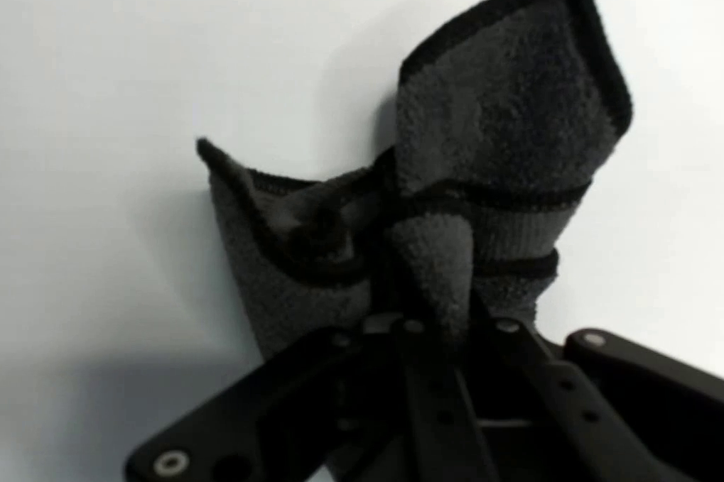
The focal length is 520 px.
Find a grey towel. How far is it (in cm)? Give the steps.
Location: (425, 231)
Edges: (232, 267), (631, 115)
Size in pixels = sqrt((631 - 232)^2 + (267 - 115)^2) = 427 px
Actual size ≈ 11.3 cm
Depth = focal length * actual size / size in pixels = 520 * 11.3 / 427 = 13.8 cm
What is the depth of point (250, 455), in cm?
8.7
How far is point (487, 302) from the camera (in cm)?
15.6
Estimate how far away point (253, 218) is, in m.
0.145
